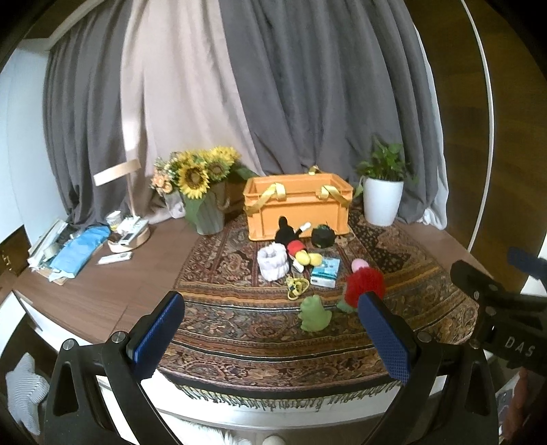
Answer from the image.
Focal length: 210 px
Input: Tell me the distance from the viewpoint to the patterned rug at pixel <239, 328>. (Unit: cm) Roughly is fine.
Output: 34 centimetres
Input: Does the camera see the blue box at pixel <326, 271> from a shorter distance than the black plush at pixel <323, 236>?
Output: yes
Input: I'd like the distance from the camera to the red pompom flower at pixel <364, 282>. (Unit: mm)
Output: 334 millimetres
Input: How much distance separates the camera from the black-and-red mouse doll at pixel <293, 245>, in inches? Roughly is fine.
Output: 18 inches
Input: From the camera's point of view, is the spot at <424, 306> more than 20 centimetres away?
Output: yes
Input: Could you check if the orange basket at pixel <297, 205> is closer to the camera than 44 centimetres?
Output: no
